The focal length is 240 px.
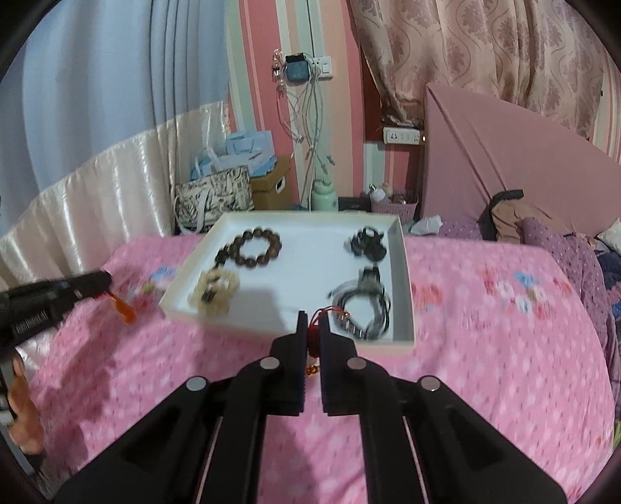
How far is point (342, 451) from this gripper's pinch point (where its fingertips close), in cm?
15.8

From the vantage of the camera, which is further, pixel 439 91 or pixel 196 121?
pixel 196 121

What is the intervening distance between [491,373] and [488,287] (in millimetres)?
135

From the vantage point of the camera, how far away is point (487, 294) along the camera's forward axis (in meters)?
0.270

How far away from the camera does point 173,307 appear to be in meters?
0.309

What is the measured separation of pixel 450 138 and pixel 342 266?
71.3 centimetres

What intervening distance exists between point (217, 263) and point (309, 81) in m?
0.779

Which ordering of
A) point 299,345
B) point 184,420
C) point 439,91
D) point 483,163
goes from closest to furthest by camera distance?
1. point 184,420
2. point 299,345
3. point 439,91
4. point 483,163

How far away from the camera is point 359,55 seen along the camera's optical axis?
64.0 cm

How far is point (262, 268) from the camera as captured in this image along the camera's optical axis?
0.369 m

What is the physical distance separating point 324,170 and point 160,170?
0.669 meters

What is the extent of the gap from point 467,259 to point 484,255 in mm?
41

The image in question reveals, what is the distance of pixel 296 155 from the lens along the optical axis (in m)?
0.958

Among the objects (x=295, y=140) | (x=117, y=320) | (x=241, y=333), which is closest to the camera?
(x=241, y=333)

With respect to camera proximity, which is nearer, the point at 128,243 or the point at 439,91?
the point at 128,243

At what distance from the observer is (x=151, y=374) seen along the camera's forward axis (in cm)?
23.2

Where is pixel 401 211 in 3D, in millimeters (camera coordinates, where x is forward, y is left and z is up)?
(907, -363, 173)

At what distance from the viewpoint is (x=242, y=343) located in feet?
0.894

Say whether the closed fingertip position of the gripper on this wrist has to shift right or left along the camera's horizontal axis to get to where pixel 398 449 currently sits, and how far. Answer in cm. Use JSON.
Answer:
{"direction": "right", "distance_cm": 1.9}

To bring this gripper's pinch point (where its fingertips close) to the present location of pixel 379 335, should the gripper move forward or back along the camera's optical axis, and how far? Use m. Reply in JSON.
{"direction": "forward", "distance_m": 0.129}

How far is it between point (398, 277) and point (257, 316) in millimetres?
199

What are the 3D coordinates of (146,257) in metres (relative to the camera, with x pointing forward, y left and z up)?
(0.417, 0.346, -0.007)

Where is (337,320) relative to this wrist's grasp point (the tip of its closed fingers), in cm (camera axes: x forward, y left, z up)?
(15.3, -3.1, -4.5)

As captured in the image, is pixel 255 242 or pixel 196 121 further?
pixel 196 121

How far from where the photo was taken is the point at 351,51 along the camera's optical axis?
2.082 ft

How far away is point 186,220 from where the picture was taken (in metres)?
0.687

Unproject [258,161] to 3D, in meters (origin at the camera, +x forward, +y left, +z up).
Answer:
(0.818, 0.193, 0.340)
